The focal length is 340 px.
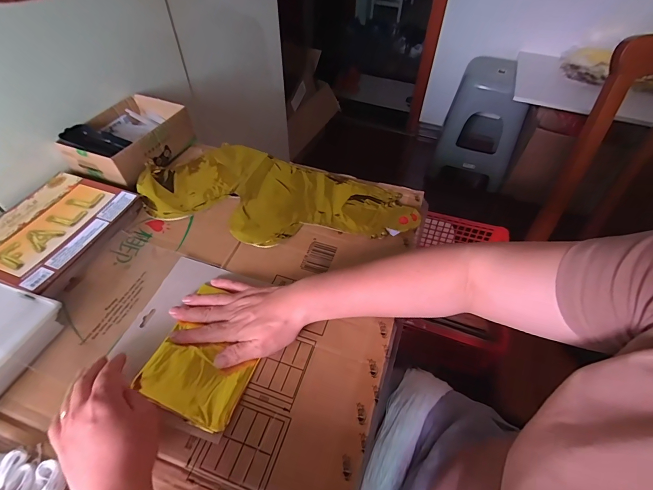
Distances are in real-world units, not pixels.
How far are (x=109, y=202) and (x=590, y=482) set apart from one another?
2.072 feet

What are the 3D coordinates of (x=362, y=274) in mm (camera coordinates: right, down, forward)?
(41, 33, 385)

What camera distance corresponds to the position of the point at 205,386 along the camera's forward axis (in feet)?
1.234

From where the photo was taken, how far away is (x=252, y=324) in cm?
39.2

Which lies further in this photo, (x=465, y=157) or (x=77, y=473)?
(x=465, y=157)

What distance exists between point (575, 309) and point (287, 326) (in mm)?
271

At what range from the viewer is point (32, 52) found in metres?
0.541

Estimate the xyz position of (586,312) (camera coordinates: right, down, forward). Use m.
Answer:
(0.202, 0.053, 0.265)

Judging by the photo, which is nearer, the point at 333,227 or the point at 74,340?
the point at 74,340

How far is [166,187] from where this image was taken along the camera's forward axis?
0.589 meters

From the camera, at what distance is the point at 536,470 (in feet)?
0.769

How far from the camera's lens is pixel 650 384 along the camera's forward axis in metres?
0.202

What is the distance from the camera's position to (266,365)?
40.0 centimetres

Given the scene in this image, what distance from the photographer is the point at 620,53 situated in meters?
0.668

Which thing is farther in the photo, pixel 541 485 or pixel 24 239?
pixel 24 239

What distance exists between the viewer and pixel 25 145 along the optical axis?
1.905 feet

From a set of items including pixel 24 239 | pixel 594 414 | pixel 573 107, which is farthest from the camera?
pixel 573 107

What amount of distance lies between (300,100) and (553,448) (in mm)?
1817

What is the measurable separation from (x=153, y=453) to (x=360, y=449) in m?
0.193

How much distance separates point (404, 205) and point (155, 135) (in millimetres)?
449

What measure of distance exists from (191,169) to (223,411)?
0.439 metres

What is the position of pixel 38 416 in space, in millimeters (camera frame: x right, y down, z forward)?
(-303, 181, 360)

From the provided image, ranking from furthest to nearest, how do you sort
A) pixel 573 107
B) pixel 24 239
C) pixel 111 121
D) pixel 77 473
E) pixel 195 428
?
pixel 573 107, pixel 111 121, pixel 24 239, pixel 195 428, pixel 77 473
